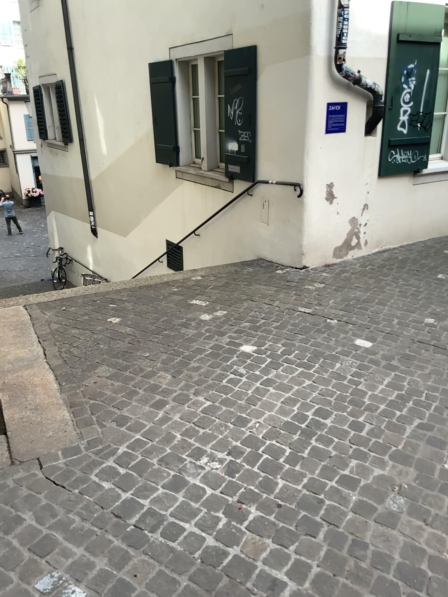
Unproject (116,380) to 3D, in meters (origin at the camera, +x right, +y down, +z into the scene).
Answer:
(-0.66, 0.55, 3.07)

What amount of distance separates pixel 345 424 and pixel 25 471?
62.3 inches

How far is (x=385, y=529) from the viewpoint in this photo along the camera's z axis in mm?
1939

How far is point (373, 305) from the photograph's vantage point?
4.11m

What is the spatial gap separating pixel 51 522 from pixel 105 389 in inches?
41.8

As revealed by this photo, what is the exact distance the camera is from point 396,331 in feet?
12.0

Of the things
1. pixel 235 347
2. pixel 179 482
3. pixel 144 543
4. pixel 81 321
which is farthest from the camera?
pixel 81 321

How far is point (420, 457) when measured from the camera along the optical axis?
2.35m

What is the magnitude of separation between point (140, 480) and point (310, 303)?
2383 millimetres

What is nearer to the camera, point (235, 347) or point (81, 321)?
point (235, 347)

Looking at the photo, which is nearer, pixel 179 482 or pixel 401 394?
pixel 179 482

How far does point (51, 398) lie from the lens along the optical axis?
113 inches

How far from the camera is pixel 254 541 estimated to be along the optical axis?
1869 millimetres

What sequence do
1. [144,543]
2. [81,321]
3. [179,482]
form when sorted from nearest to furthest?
1. [144,543]
2. [179,482]
3. [81,321]

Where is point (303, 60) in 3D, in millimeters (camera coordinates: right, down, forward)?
(768, -2215, 4738)

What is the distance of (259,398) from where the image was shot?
9.28ft

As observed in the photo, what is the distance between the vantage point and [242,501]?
6.77 feet

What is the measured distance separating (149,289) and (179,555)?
3.07m

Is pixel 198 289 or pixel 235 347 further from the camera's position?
pixel 198 289

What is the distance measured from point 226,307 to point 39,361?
5.03 feet

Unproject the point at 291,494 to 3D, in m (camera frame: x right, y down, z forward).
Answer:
(0.29, 0.86, 2.10)

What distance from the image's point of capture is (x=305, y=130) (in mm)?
4793

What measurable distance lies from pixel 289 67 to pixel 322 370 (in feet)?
10.7
